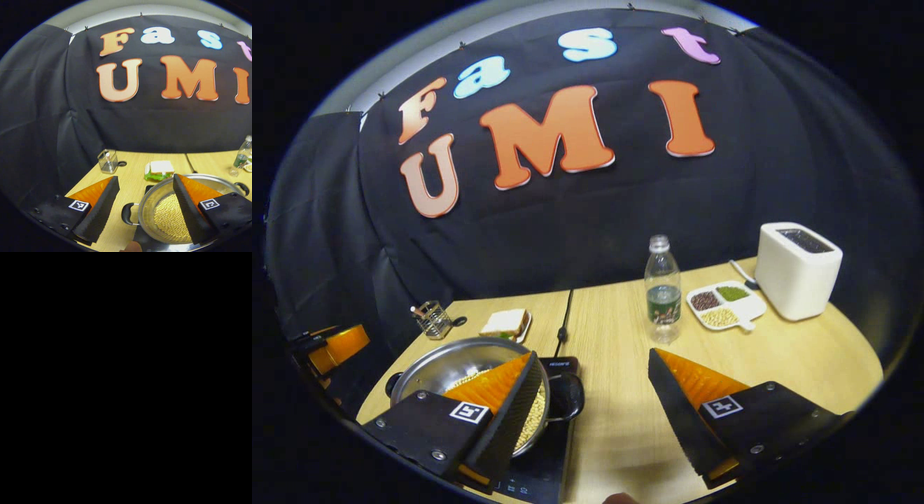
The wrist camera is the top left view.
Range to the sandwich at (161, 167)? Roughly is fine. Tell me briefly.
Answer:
Approximately 47 cm.
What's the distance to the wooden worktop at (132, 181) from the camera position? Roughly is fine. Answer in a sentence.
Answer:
That's 44 cm.
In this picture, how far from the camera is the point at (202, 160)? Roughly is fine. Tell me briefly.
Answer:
Approximately 51 cm.
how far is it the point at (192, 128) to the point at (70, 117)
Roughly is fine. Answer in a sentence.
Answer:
I get 84 cm.
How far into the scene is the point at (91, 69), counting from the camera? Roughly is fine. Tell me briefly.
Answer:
72 cm, roughly.
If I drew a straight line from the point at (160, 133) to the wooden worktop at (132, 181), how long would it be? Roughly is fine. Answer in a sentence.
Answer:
That's roughly 38 cm.
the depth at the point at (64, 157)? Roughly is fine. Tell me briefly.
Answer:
Close to 66 cm.
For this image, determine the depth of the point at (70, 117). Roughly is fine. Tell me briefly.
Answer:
Maybe 76 cm.
